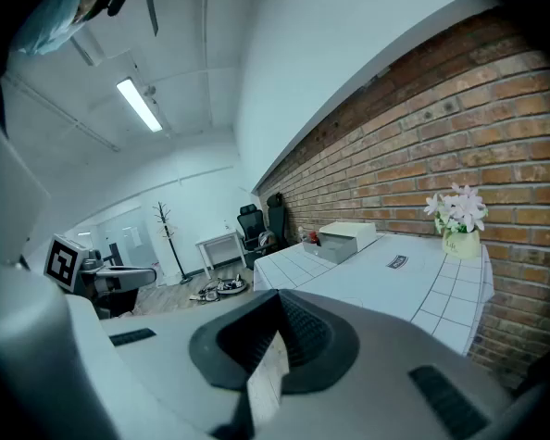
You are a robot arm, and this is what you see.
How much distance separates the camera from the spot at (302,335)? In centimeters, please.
About 7.3 cm.

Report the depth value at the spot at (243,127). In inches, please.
About 81.0 in.

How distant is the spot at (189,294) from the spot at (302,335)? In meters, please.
About 2.763 m.

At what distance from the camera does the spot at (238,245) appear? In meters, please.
About 2.709 m.

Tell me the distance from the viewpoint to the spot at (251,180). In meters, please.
About 2.569 m.

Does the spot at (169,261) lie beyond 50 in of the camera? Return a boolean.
True

